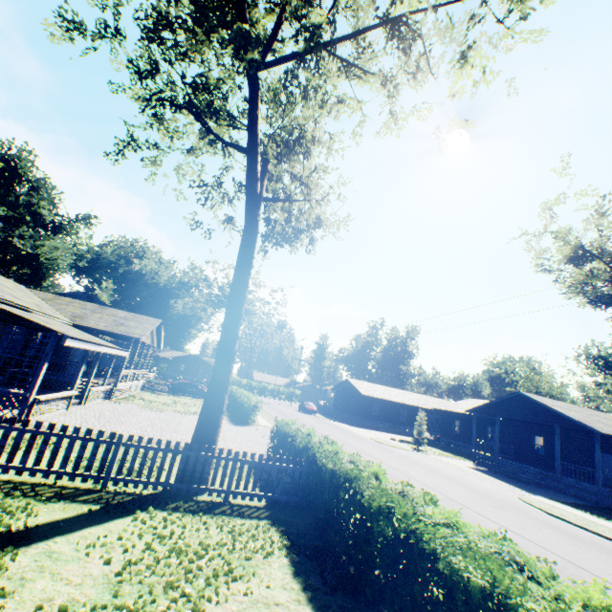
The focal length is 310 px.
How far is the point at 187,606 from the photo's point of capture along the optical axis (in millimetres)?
4383

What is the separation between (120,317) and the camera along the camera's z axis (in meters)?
24.6

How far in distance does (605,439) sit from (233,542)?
1216 inches

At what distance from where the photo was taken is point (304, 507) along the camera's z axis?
9031mm

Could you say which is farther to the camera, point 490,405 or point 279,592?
point 490,405

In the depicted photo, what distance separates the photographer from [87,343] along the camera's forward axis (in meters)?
14.1

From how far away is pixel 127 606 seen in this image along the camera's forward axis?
4.11 metres

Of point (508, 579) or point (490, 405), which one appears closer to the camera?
point (508, 579)

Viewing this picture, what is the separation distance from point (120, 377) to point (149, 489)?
639 inches

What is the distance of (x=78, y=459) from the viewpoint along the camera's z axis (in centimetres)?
754

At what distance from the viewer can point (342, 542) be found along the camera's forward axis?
6223 mm

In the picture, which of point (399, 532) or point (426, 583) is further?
point (399, 532)

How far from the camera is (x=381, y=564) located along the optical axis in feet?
17.2

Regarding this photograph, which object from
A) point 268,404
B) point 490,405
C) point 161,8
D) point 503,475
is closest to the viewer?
point 161,8

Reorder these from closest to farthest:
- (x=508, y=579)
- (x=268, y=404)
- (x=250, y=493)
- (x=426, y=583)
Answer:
1. (x=508, y=579)
2. (x=426, y=583)
3. (x=250, y=493)
4. (x=268, y=404)

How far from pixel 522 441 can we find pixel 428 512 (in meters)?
32.4

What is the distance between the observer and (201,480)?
332 inches

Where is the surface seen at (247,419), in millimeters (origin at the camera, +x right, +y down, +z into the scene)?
(-4441, 8558, 23109)

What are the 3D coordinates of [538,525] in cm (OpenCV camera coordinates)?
(929, 876, 1221)

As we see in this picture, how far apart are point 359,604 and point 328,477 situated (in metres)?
2.71

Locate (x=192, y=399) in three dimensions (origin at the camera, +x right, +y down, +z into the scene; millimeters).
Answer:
(-12255, 10083, 33094)

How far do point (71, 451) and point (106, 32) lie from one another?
46.5 feet

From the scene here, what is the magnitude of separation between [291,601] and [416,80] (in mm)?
13496
